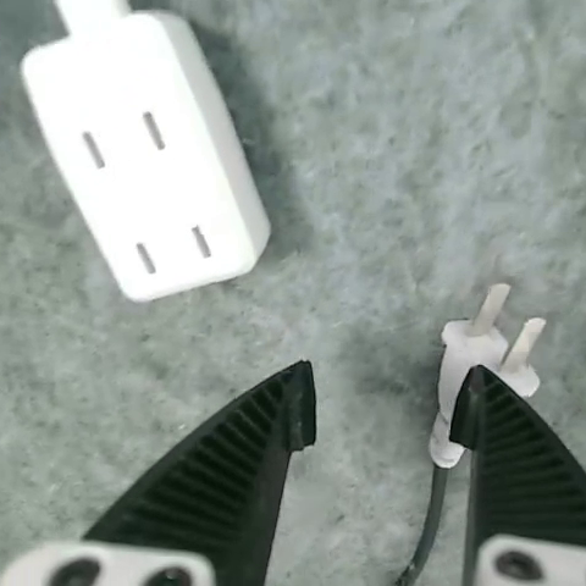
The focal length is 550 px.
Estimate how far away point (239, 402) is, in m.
0.110
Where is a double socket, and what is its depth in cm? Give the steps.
Position in the image: (147, 151)
Endpoints: (61, 173), (226, 106)
Size in the image = √((226 - 61)² + (173 - 106)²) = 178 px
Actual size ≈ 3.3 cm
Depth = focal length × actual size / size in the image = 550 × 3.3 / 178 = 10.2 cm
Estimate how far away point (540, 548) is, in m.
0.076
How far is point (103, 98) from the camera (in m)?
0.096
